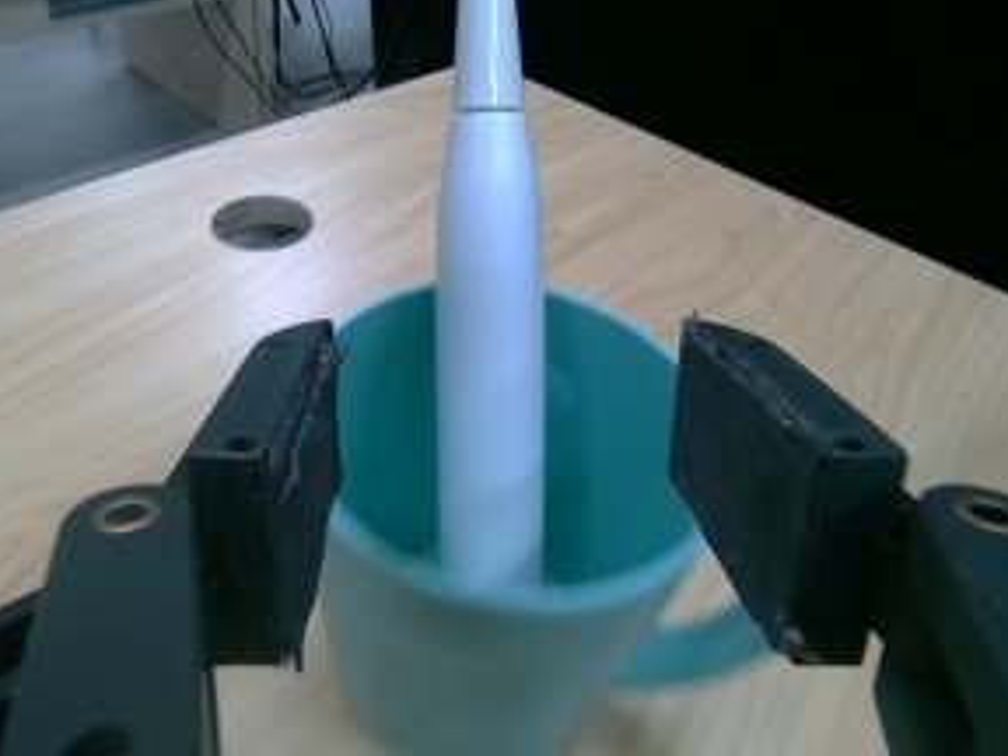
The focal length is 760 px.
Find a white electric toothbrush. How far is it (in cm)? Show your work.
Location: (491, 260)
Edge pixels: (439, 250), (540, 250)
Span in the image = 540 - 439 = 101 px
Actual span: about 2.1 cm
Depth = focal length * actual span / span in the image = 760 * 2.1 / 101 = 15.8 cm
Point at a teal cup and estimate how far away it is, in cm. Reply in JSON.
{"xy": [481, 670], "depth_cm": 13.8}
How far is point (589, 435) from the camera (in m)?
0.196
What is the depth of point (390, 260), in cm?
35.6
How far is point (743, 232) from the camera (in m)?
0.399
